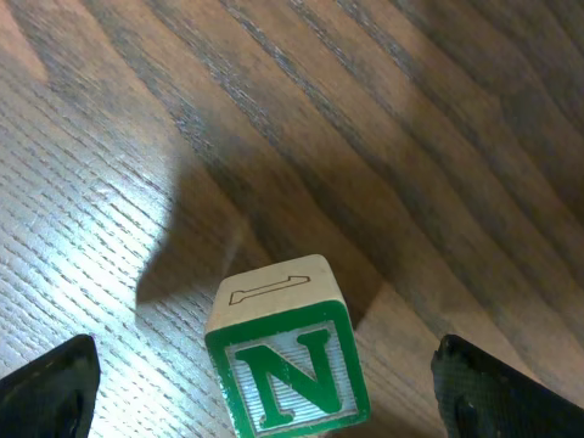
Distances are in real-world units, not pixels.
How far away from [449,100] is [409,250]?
3.9cm

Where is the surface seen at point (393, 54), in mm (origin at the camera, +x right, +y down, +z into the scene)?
(24, -40, 97)

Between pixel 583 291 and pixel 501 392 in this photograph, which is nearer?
pixel 501 392

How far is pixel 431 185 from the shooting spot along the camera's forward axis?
0.104 meters

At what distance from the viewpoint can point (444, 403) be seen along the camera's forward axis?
90mm

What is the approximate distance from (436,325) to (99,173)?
0.328 ft

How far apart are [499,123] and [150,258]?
9.6cm

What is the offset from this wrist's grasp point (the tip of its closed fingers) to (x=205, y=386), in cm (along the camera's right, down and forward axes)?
(-1.7, 1.5, 1.9)

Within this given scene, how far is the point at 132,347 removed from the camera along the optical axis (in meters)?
0.110

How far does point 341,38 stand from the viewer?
9.6cm

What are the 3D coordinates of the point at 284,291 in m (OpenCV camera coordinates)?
(-0.002, 0.016, 0.087)

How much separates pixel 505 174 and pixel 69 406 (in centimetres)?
11.7

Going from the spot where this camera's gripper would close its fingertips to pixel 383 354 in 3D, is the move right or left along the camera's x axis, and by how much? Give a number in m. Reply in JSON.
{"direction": "right", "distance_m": 0.034}

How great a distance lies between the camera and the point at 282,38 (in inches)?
3.75

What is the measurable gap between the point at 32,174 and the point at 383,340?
0.346ft

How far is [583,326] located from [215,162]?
0.110 m

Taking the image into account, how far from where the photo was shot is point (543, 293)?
11.2 cm

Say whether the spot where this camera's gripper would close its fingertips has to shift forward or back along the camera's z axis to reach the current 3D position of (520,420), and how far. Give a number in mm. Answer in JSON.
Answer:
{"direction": "back", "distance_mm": 29}

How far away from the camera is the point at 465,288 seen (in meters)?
0.111

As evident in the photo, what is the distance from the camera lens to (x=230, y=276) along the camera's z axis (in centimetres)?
10.6

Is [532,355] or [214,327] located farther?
[532,355]

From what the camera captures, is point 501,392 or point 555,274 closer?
point 501,392

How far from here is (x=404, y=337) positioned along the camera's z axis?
0.370 ft

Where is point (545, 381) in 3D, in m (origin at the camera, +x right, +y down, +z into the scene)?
(0.072, 0.046, 0.117)

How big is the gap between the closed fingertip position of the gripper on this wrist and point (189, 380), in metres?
0.031
